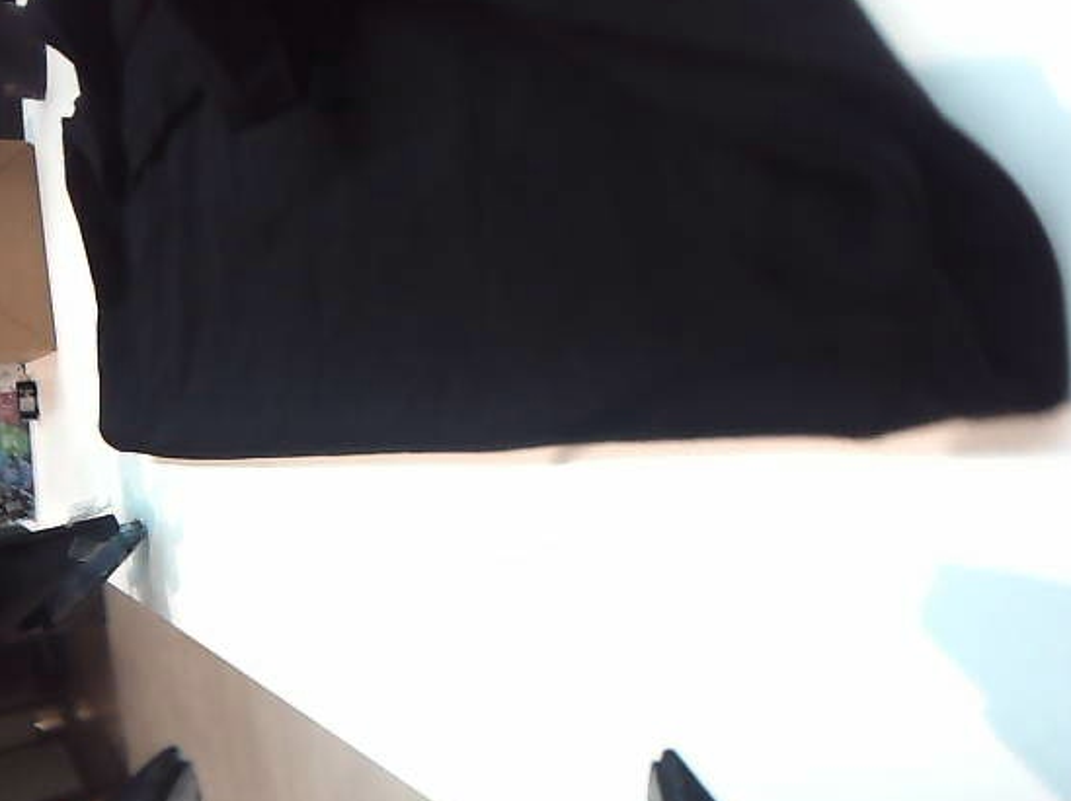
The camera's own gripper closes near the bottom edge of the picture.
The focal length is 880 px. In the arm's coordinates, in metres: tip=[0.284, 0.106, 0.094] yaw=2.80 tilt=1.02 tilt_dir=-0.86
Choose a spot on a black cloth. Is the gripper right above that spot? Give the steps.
Black cloth: pixel (398, 211)
Going straight down, the gripper lands at: (847, 653)
Gap right in the picture ≈ -0.128 m
Gap up in the picture ≈ 0.080 m
Picture right, in the arm's axes = (cos(yaw), sin(yaw)) = (cos(2.80), sin(2.80)) = (-0.942, 0.335)
Picture up, in the arm's axes = (-sin(yaw), cos(yaw)) = (-0.335, -0.942)
Move = gap right × picture right + gap up × picture up = -0.128 × (-0.942, 0.335) + 0.080 × (-0.335, -0.942) = (0.094, -0.118) m
New position = tip + move = (0.284, 0.106) + (0.094, -0.118) = (0.378, -0.012) m
Distance to move = √(0.094² + (-0.118)²) = 0.151 m
Lined up (within 0.02 m)? 0.151 ≥ 0.02, so no
